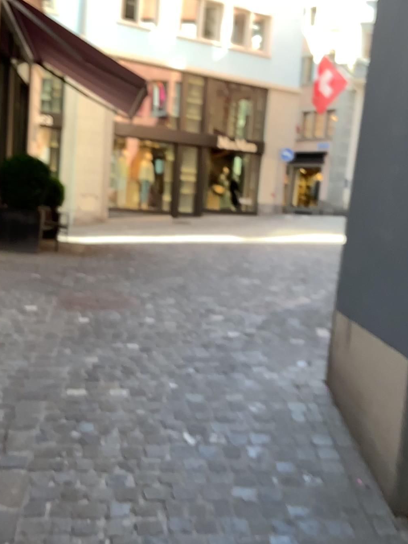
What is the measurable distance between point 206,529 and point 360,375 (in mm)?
1120

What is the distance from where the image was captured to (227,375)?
3.68 metres

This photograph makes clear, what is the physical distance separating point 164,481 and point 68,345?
1691 mm

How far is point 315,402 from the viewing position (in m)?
3.37

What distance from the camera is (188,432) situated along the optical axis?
2.99 meters

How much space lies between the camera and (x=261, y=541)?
7.51 feet

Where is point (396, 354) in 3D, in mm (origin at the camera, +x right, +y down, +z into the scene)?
(773, 330, 2628)

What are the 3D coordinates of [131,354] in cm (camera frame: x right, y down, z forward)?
(-44, 50, 398)

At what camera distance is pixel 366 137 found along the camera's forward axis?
10.4ft

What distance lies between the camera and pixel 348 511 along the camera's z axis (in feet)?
8.23

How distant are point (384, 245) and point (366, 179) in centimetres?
46

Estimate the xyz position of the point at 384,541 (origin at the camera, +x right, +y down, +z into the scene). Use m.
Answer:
(0.65, 0.96, 2.35)

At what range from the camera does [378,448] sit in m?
2.79

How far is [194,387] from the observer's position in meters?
3.50

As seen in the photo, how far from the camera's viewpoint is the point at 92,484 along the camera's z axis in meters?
2.53
